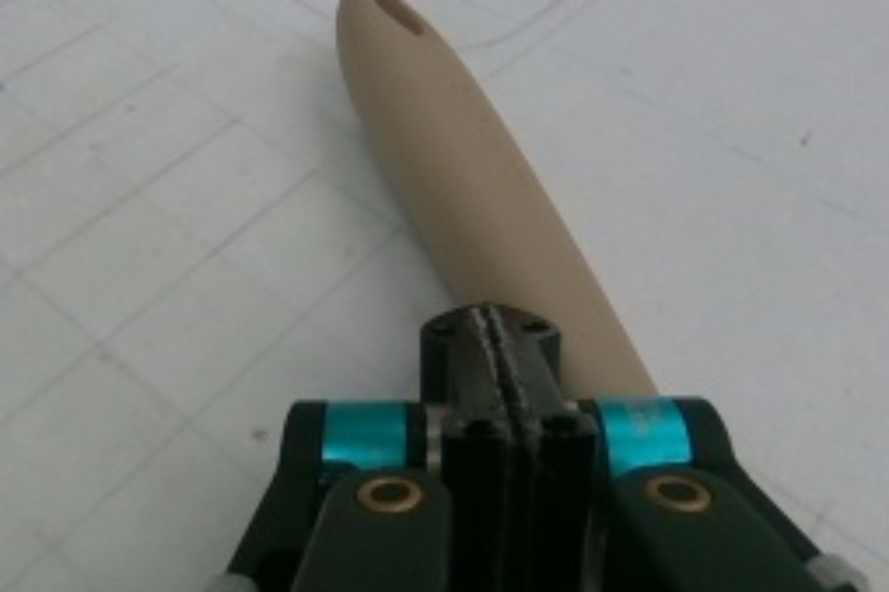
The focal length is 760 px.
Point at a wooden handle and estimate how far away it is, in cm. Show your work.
Location: (460, 173)
Edges: (423, 236), (532, 174)
Size in the image = sqrt((532 - 423)**2 + (236 - 174)**2) = 125 px
Actual size ~ 1.7 cm
Depth = focal length * actual size / size in the image = 760 * 1.7 / 125 = 10.3 cm
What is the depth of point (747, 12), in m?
0.168
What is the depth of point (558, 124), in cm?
14.6
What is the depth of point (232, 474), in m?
0.105
